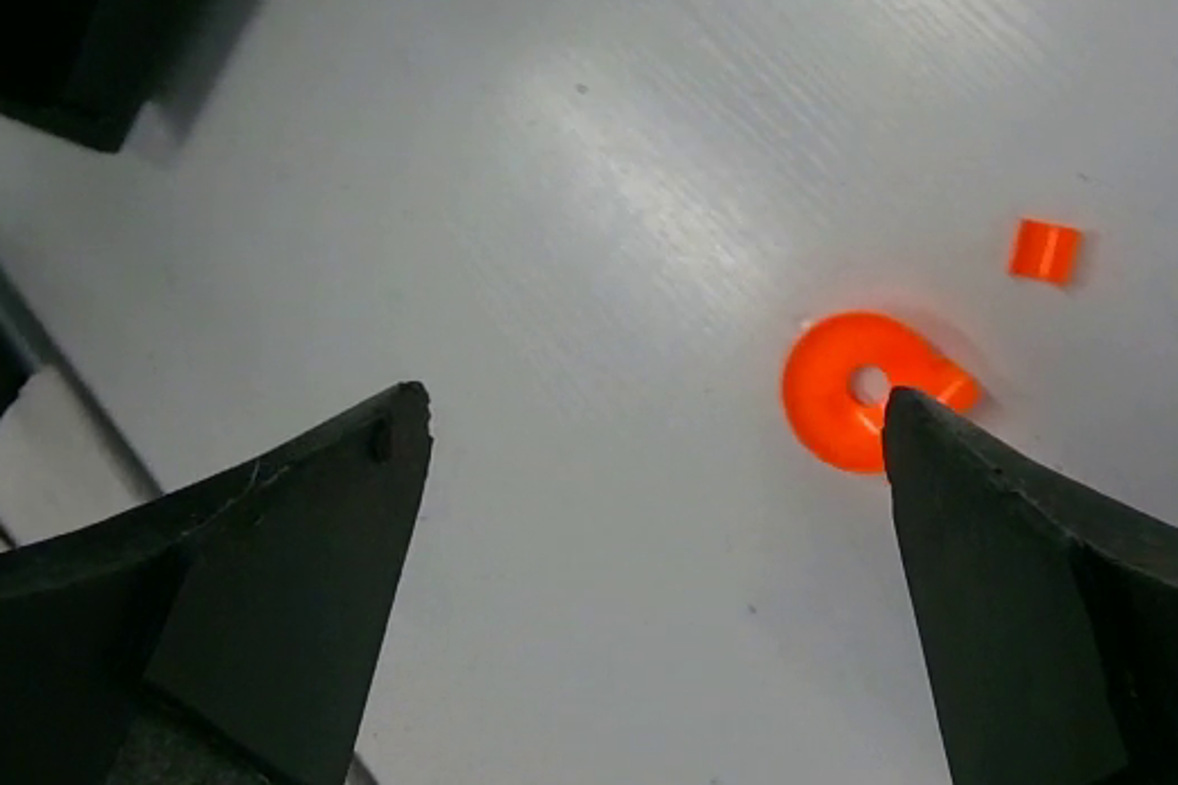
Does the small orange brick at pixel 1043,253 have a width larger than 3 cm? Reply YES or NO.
NO
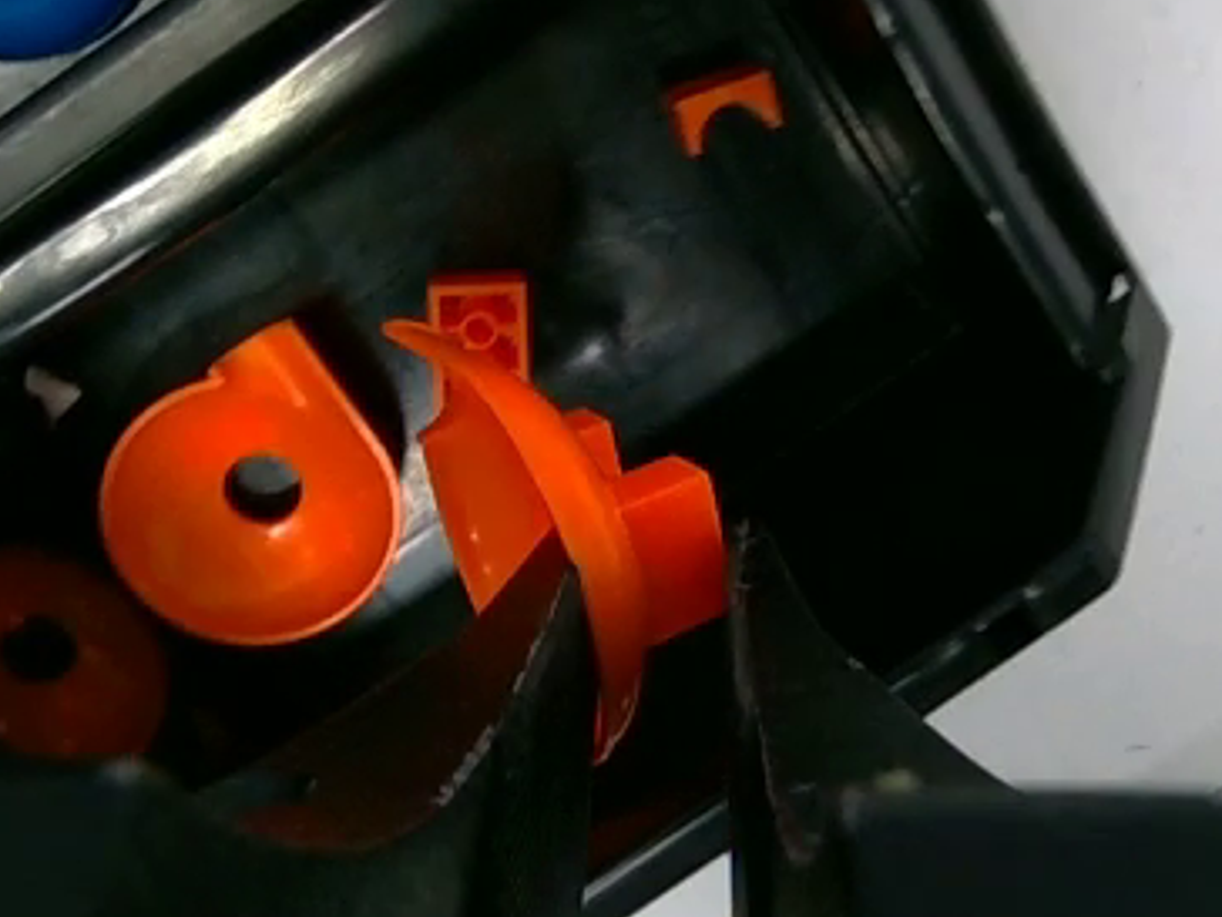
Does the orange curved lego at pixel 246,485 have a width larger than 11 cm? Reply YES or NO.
NO
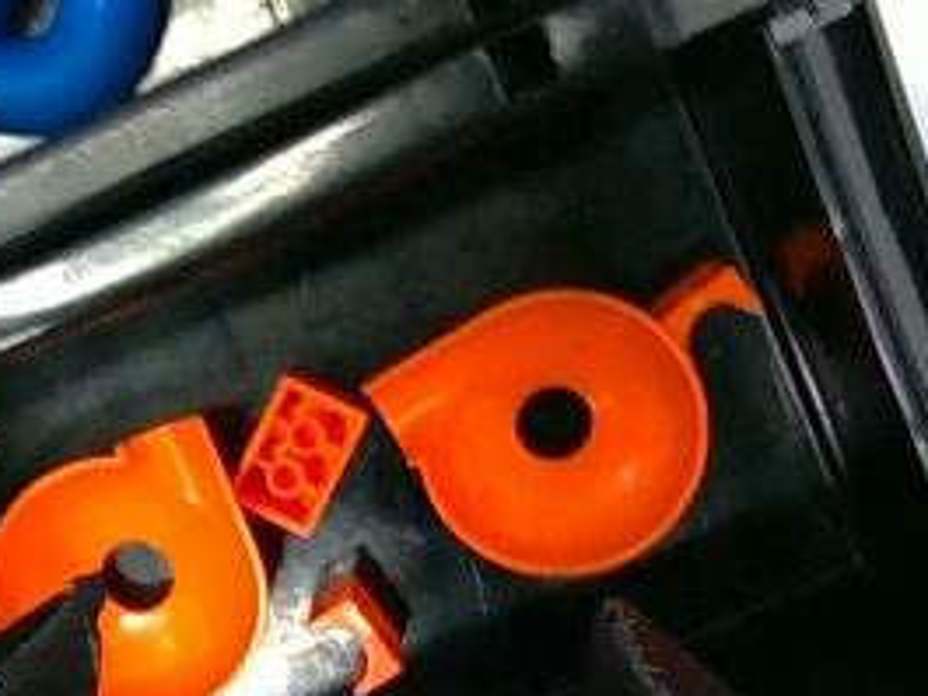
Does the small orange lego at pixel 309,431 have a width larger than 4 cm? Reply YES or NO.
NO
